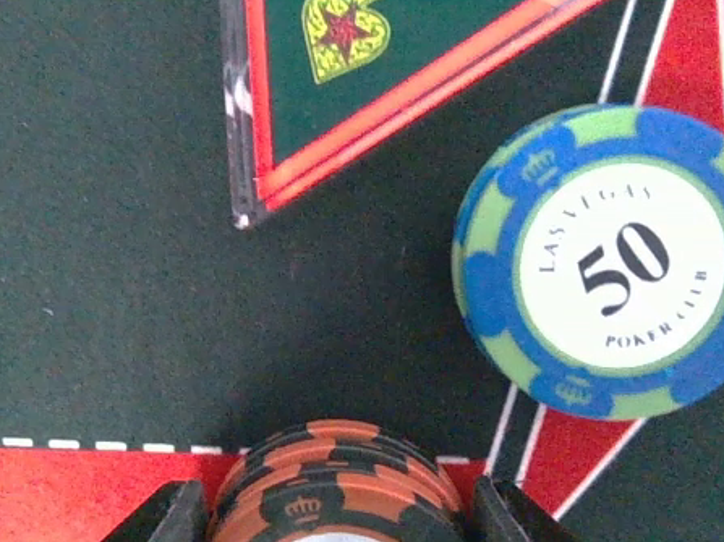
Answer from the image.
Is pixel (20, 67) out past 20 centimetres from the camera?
No.
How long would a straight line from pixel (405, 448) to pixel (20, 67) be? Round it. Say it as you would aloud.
Eight centimetres.
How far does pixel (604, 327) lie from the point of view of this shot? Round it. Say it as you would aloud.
Eight centimetres.
